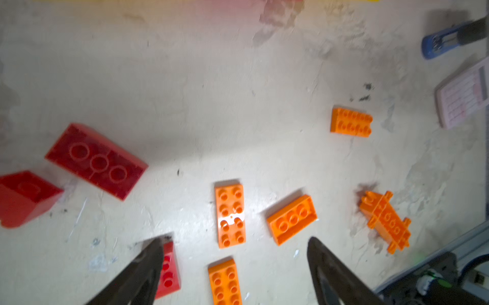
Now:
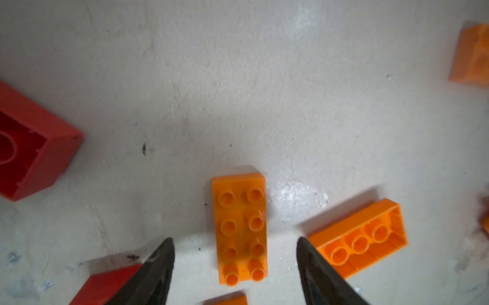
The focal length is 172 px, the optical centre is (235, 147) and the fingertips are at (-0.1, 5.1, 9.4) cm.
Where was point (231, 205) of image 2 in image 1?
[226, 201]
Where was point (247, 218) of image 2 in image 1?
[234, 208]
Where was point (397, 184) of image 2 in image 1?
[312, 186]
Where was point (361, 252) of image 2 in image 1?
[294, 224]
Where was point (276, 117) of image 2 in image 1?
[247, 153]
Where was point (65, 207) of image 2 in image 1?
[131, 208]
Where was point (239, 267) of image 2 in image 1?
[230, 237]
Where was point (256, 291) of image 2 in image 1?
[239, 255]
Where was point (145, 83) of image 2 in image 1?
[180, 138]
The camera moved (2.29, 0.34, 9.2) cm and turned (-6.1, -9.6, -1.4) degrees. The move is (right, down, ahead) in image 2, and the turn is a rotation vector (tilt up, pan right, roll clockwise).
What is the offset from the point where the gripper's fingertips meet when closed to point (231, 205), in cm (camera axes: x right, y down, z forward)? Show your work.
Same point in image 1: (226, 201)
Lens distortion: small, but non-square pixels can throw off triangulation
Depth by eye ≈ 9.8 cm
Right of the camera = (x - centre x) · depth / focal length = (231 - 235) · 9.8 / 172 = -0.2 cm
Down from the camera = (y - centre y) · depth / focal length = (205 - 147) · 9.8 / 172 = 3.3 cm
From the fingertips = (right, down, depth) - fingertips = (-0.2, 3.3, 9.8) - (-0.1, 5.1, 9.4) = (-0.1, -1.8, 0.4) cm
Between the fingers? maybe
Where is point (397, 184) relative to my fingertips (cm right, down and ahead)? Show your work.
Same point in image 1: (312, 186)
Lens distortion: small
With the camera's turn undone = (312, 186) rotated by (6.1, 9.6, 1.4) degrees = (347, 172)
Parallax in x = 347 - 397 = -50 px
Pixels from centre = 347 - 235 = 112 px
Depth = (focal length · move right - pixels from centre · move ahead) / parallax = (172 · 2.29 - 112 · 9.2) / (-50) = (393.88 - 1030.4) / (-50) = -636.52 / (-50) = 12.7 cm
Right of the camera ≈ 12.1 cm
Down from the camera ≈ 2.6 cm
From the fingertips = (right, down, depth) - fingertips = (12.1, 2.6, 12.7) - (-0.1, 5.1, 9.4) = (12.2, -2.5, 3.3) cm
Between the fingers? no
